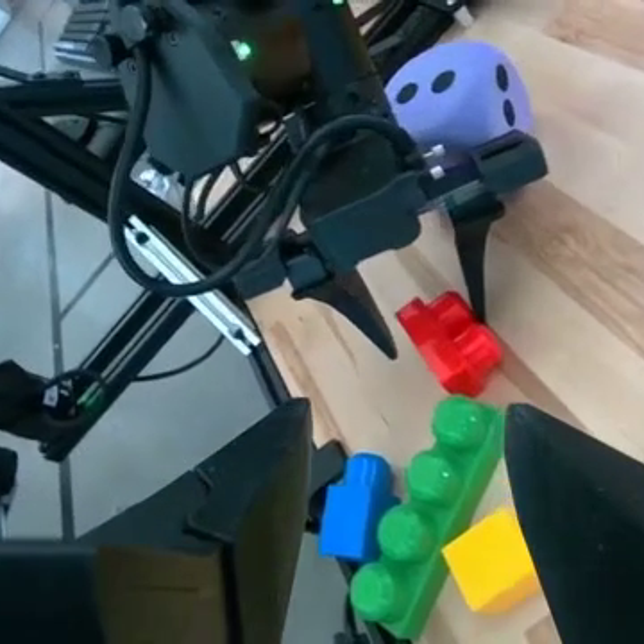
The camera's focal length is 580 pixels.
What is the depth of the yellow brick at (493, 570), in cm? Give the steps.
Physical size: about 4.1 cm
Opposite edges: (476, 524), (508, 610)
Apparent size = sqrt((508 - 476)^2 + (610 - 524)^2) = 92 px
Distance from the camera = focal length * physical size / apparent size = 580 * 4.1 / 92 = 25.8 cm
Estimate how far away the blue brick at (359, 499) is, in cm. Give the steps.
Physical size: about 5.9 cm
Opposite edges: (341, 558), (374, 454)
Apparent size = sqrt((374 - 341)^2 + (558 - 454)^2) = 109 px
Distance from the camera = focal length * physical size / apparent size = 580 * 5.9 / 109 = 31.4 cm
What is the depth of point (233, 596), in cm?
6.2
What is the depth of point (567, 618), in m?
0.081
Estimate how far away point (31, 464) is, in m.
2.579
